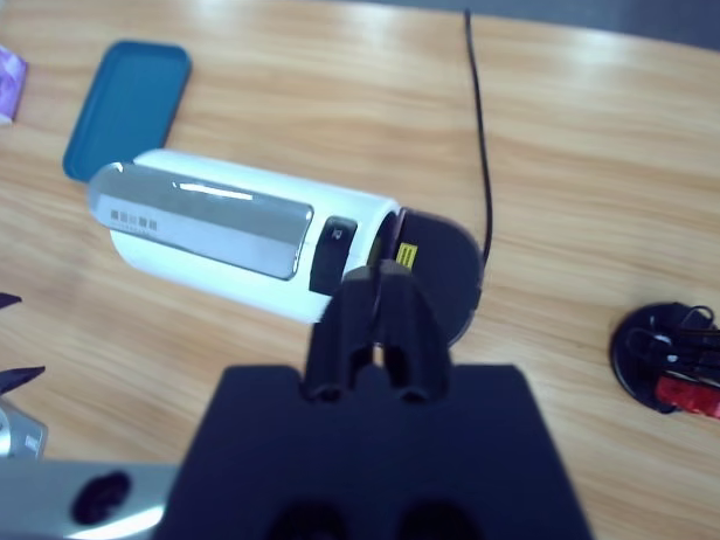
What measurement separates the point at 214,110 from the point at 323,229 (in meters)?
0.409

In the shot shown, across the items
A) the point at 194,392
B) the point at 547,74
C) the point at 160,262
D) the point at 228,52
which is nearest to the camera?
the point at 160,262

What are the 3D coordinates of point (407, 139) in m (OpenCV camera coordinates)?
(0.060, -0.163, 0.441)

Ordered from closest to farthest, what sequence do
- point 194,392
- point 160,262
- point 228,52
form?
point 160,262 < point 194,392 < point 228,52

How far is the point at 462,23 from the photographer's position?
0.448 meters

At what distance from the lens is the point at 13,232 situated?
1.870 feet

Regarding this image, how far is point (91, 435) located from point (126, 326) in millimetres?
160

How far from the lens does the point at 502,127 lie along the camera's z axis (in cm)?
41.6

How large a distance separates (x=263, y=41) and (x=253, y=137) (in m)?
0.144

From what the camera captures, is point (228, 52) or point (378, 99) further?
point (228, 52)

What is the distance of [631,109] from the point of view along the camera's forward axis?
0.387m

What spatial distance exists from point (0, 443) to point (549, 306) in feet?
2.541

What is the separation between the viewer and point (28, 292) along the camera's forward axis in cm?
54.4

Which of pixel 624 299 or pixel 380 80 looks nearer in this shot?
pixel 624 299

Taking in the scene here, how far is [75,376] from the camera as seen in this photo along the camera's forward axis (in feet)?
1.651

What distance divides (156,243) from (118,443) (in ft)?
1.289

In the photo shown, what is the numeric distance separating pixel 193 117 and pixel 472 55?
1.281 ft

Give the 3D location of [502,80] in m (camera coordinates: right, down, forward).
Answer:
(0.173, -0.231, 0.425)

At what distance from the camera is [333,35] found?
1.593 feet

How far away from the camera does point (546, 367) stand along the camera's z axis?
367 millimetres

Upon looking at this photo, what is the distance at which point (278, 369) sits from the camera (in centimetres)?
5.9

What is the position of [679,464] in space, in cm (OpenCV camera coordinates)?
(32.6, 19.8, 32.5)

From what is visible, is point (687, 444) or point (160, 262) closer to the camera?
point (160, 262)
